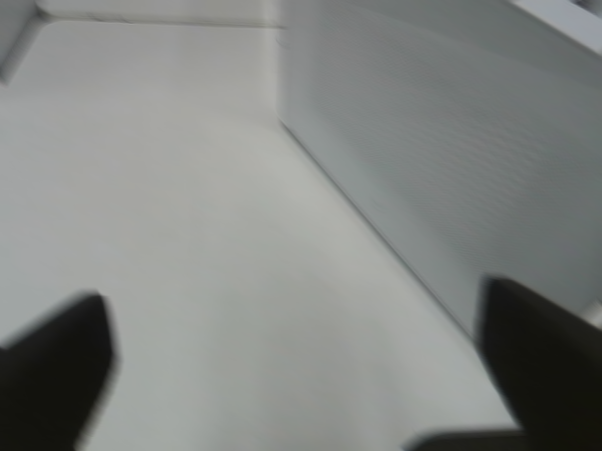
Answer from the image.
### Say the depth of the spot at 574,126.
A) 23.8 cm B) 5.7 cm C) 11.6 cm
A) 23.8 cm

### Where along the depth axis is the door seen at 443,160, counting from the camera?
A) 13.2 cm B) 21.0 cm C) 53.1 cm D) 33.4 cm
D) 33.4 cm

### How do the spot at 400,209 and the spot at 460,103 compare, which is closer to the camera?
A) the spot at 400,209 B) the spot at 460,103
B) the spot at 460,103

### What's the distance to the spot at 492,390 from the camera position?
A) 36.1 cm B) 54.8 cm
A) 36.1 cm

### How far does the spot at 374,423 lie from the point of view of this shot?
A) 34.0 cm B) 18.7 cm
A) 34.0 cm

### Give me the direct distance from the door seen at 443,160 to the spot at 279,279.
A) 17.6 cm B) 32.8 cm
A) 17.6 cm

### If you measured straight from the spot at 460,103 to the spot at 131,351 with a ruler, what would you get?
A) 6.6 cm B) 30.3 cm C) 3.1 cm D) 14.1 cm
B) 30.3 cm

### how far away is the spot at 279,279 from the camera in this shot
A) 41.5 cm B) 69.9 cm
A) 41.5 cm

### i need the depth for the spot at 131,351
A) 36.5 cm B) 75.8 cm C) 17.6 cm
A) 36.5 cm

